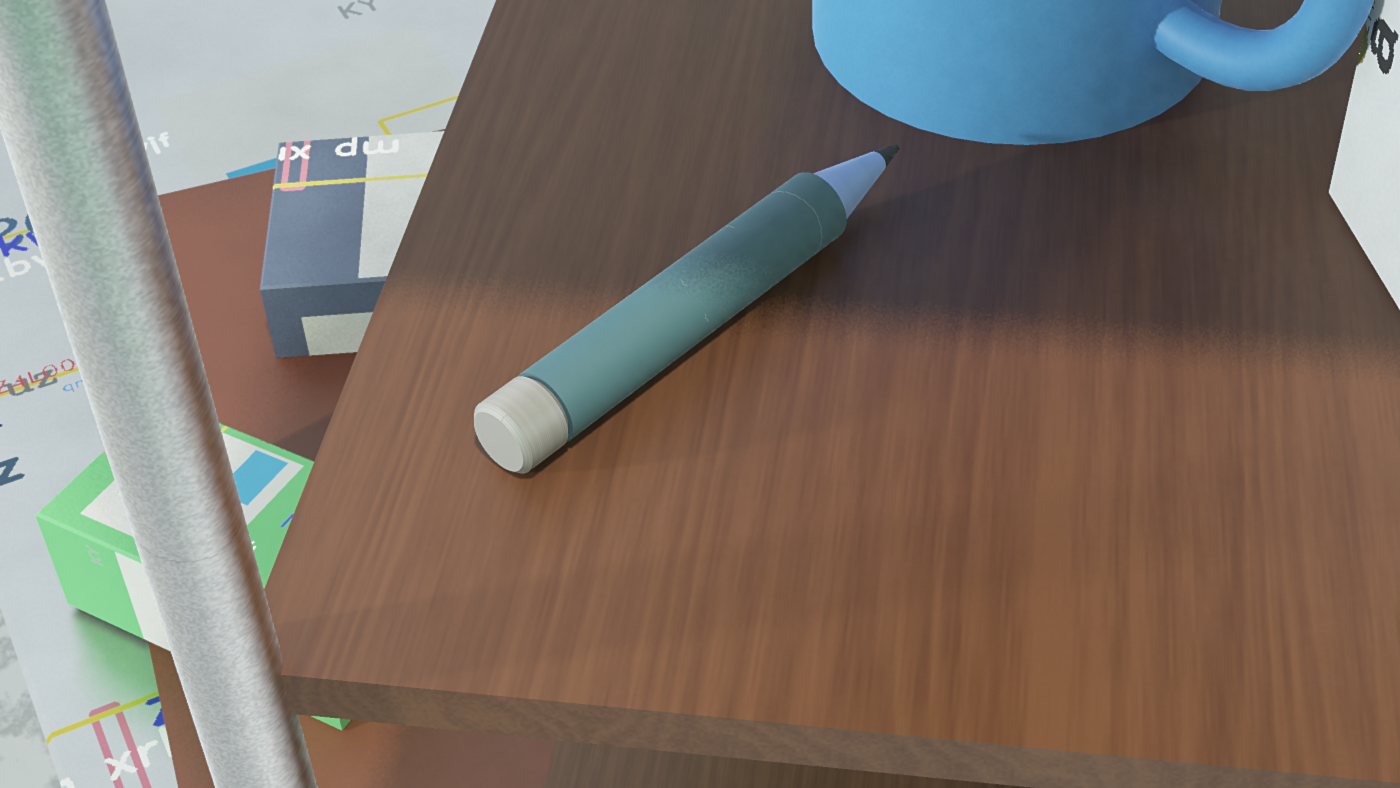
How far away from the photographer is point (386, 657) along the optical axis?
0.284 metres

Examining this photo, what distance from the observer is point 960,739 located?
271 mm

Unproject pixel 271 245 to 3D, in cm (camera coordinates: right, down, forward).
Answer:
(-13.1, -4.5, 63.6)

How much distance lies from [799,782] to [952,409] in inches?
8.49

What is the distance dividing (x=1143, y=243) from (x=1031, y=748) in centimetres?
10.6

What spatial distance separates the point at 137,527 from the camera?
0.256 meters

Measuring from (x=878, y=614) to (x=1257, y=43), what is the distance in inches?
4.73

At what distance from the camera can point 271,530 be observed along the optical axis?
1.768 ft

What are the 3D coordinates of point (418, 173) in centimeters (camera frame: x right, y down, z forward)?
(-8.9, -7.0, 66.0)

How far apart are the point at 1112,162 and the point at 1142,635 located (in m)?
0.106

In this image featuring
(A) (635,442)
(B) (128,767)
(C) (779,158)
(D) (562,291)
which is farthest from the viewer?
(B) (128,767)

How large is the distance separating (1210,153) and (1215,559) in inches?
3.74

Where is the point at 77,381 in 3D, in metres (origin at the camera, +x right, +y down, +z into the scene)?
(-0.191, -0.004, 0.640)

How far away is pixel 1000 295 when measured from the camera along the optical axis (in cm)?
33.5

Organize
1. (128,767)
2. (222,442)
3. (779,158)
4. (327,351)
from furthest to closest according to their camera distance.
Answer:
(327,351) → (128,767) → (779,158) → (222,442)

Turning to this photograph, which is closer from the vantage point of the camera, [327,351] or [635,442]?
[635,442]

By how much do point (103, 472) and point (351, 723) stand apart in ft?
0.316

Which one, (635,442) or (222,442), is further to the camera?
(635,442)

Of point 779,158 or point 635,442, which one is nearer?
point 635,442

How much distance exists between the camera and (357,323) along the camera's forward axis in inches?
24.96

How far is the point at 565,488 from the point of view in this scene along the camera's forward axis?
0.307 metres

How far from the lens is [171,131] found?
73.3cm

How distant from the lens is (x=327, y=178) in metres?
0.660
